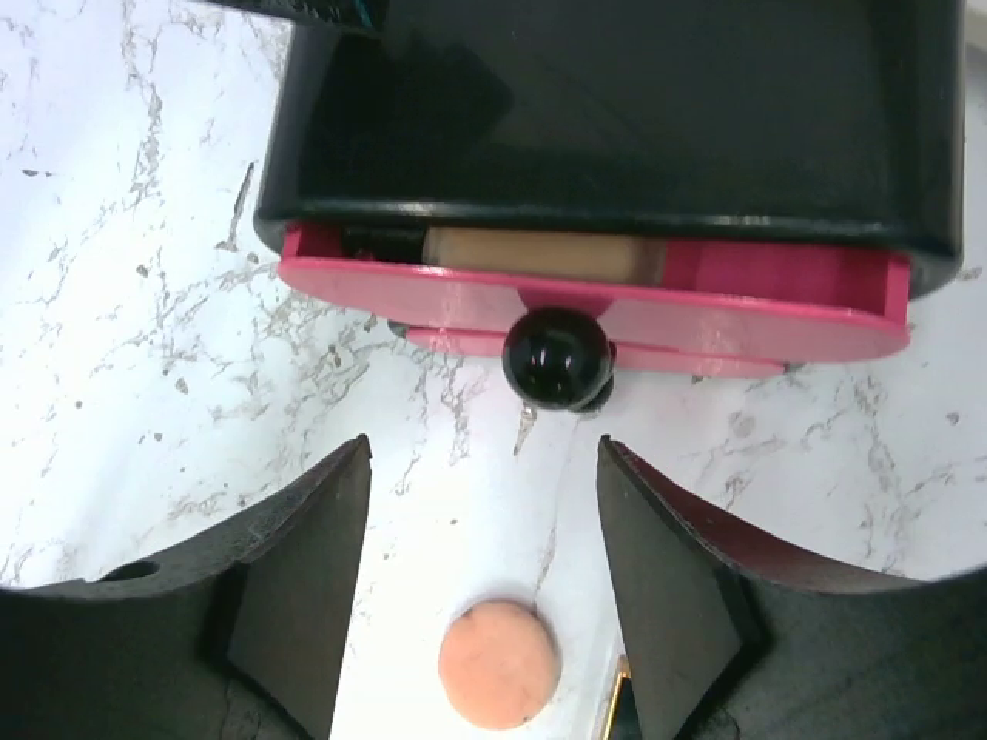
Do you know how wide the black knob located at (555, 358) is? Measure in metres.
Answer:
About 0.031 metres.
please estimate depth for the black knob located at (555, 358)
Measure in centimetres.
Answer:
About 16.4 centimetres.
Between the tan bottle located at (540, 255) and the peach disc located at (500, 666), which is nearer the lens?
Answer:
The tan bottle.
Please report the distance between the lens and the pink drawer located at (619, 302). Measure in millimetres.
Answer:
About 159 millimetres.
